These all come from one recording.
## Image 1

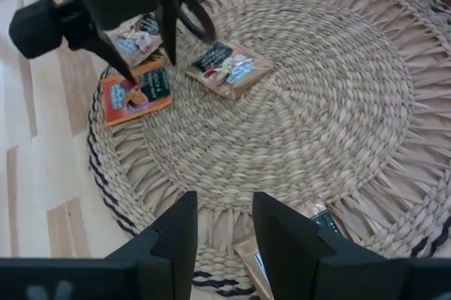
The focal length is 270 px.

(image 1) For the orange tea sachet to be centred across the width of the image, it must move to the right.
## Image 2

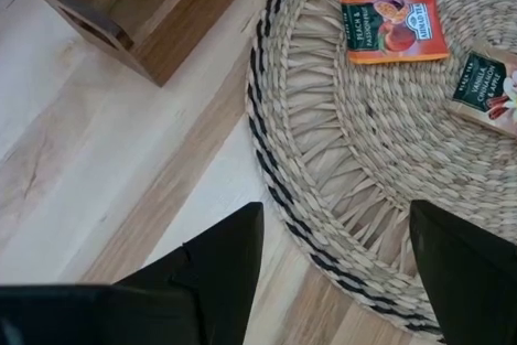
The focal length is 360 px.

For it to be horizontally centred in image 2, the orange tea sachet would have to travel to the left.
